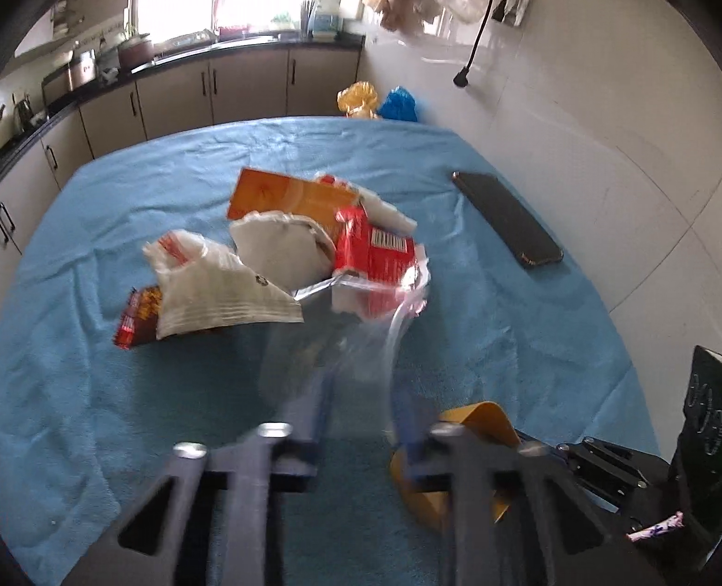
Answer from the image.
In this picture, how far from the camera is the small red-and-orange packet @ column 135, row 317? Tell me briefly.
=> Around 13.0 cm.
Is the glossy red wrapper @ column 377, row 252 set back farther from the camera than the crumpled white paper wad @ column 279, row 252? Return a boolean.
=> true
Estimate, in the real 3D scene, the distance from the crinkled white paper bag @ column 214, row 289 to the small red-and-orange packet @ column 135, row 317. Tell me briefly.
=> About 7.7 cm apart.
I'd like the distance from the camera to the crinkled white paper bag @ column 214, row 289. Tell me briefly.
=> The depth is 10.8 cm.
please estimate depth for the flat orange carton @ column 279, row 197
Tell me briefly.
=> I'd estimate 20.3 cm.
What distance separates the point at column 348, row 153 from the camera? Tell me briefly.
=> 32.6 cm or so.
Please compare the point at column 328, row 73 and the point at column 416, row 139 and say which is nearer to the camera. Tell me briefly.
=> The point at column 416, row 139 is nearer the lens.
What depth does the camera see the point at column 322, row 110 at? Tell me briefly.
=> About 119.2 cm from the camera.
